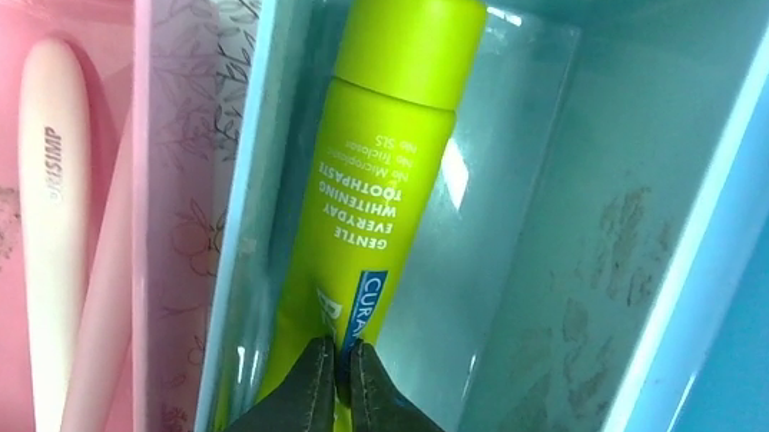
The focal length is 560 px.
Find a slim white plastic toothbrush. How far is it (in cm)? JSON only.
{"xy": [55, 153], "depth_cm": 12.9}
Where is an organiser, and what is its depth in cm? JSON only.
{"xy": [627, 49], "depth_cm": 12.0}
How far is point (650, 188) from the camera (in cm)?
10.5
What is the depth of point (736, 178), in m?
0.16
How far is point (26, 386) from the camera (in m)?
0.17
